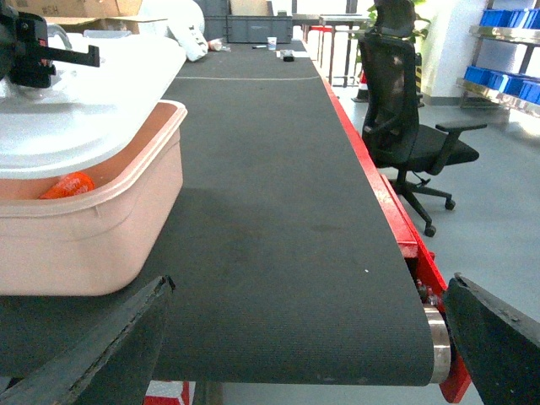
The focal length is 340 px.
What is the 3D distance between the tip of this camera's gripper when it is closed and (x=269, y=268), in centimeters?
33.2

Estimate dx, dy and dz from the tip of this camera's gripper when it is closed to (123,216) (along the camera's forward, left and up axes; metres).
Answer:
(0.237, 0.160, 0.017)

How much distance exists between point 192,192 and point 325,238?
25.6 centimetres

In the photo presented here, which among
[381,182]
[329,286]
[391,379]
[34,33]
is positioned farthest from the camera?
[381,182]

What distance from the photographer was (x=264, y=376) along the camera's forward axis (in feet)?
1.148

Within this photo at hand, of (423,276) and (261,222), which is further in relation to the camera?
(261,222)

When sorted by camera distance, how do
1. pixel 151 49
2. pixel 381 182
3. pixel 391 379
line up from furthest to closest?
pixel 381 182 → pixel 151 49 → pixel 391 379

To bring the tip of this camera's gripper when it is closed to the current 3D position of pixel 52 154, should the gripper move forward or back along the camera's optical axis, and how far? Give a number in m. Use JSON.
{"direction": "forward", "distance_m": 0.157}

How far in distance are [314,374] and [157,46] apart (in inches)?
18.68

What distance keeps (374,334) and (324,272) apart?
3.77 inches

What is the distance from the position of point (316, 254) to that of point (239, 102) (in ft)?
2.687

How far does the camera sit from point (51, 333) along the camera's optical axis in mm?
353

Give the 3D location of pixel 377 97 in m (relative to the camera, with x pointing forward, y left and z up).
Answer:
(1.788, -0.547, 0.600)

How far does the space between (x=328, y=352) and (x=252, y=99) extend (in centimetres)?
99.9

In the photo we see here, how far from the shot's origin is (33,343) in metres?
0.347

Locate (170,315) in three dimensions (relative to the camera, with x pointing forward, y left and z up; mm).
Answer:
(370, 114, -116)

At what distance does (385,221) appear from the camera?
1.714 ft

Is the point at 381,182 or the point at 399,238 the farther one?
the point at 381,182

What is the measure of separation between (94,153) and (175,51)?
0.261 m

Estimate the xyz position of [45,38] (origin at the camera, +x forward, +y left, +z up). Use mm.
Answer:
(294, 200, 150)

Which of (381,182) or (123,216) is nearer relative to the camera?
(123,216)

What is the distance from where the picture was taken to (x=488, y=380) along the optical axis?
0.270 feet

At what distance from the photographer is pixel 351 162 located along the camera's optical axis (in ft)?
2.373

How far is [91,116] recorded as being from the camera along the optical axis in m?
0.297

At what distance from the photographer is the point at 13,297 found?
386mm

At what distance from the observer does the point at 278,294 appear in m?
0.394

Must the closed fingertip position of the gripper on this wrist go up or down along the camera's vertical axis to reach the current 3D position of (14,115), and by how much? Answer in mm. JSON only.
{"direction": "up", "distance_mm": 105}
